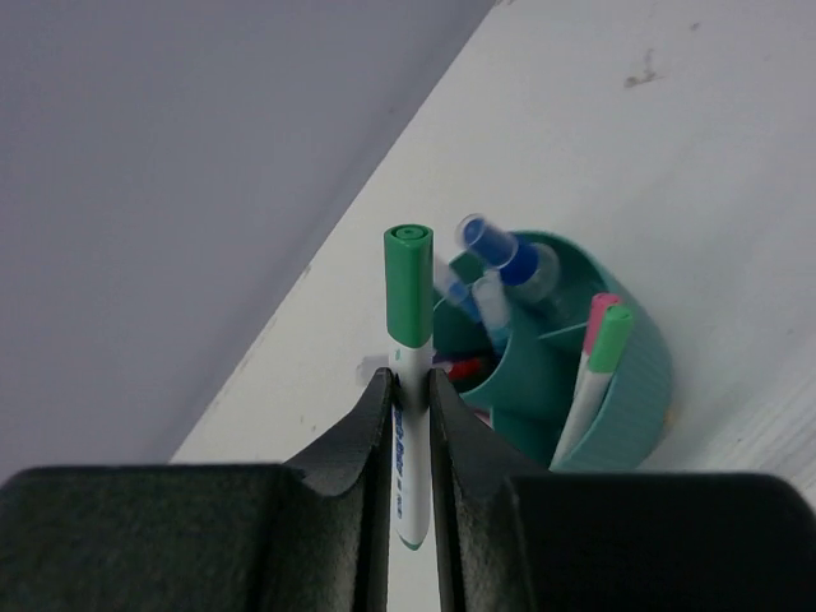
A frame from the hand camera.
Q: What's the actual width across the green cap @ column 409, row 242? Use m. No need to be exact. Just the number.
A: 0.01
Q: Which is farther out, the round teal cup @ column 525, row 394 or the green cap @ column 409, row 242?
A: round teal cup
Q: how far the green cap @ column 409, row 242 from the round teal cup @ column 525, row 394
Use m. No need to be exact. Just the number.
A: 0.16
